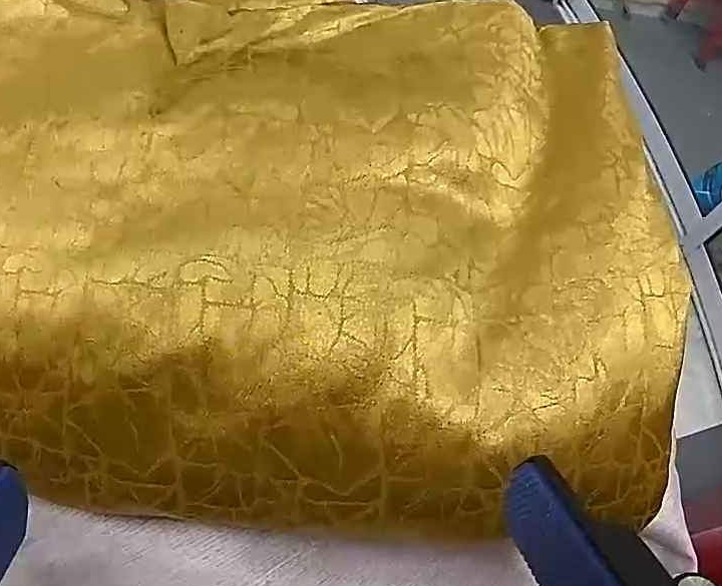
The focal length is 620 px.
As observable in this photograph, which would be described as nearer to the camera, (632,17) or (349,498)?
(349,498)

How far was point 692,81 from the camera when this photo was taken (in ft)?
4.86

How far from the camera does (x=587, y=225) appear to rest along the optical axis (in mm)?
229

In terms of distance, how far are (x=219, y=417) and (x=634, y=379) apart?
5.59 inches

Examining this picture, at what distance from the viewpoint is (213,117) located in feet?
0.71

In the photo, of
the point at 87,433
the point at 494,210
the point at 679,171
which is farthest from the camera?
the point at 679,171

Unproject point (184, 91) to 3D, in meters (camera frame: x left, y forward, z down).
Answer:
(0.066, 0.222, -0.078)

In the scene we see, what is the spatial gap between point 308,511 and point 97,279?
0.10 metres

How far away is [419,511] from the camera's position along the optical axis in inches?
7.69

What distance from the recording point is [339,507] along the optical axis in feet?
0.64

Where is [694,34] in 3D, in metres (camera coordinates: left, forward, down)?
(-1.058, 1.589, -0.774)

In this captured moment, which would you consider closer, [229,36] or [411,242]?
[411,242]

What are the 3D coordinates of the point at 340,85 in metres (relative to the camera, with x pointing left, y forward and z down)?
(0.006, 0.232, -0.081)

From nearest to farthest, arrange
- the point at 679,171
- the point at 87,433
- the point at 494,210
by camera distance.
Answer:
the point at 87,433, the point at 494,210, the point at 679,171

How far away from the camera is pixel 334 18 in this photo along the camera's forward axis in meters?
0.26

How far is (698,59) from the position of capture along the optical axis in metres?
1.54

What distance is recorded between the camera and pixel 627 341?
0.21 metres

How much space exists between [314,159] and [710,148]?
151.2cm

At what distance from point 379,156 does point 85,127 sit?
11.0cm

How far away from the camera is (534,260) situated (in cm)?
22.5

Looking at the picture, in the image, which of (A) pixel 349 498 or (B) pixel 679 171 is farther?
(B) pixel 679 171

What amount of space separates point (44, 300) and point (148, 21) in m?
0.14

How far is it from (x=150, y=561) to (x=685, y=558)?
264 mm
